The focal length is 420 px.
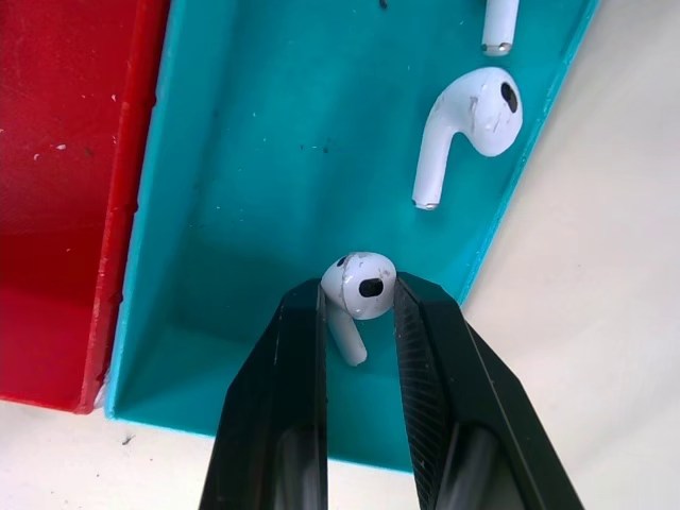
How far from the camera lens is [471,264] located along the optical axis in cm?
11.7

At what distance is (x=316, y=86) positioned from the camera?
3.93 inches

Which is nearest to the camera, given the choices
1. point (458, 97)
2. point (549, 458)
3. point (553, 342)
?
point (549, 458)

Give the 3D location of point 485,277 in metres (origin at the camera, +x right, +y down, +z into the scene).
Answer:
(0.045, 0.007, 0.124)

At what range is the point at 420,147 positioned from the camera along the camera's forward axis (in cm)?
10.4

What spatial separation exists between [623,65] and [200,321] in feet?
0.420

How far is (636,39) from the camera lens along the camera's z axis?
0.104 m

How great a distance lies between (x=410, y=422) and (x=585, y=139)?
0.090m

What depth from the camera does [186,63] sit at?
7.3 cm

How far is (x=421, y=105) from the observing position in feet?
0.336

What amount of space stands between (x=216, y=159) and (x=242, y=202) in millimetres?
12

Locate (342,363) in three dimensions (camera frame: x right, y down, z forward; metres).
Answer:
(0.002, 0.030, 0.116)

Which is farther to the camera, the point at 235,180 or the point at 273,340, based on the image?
the point at 235,180

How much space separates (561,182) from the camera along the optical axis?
0.380 ft

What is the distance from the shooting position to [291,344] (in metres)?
0.069

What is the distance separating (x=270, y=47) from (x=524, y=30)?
0.197 feet

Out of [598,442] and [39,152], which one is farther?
[598,442]

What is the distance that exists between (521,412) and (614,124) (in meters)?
0.090

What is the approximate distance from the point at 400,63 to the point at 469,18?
0.019 m

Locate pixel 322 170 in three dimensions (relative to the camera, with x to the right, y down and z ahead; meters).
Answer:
(-0.003, -0.021, 0.106)

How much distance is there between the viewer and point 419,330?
0.244 ft

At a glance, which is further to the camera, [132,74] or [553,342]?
[553,342]

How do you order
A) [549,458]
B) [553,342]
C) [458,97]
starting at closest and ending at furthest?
[549,458], [458,97], [553,342]
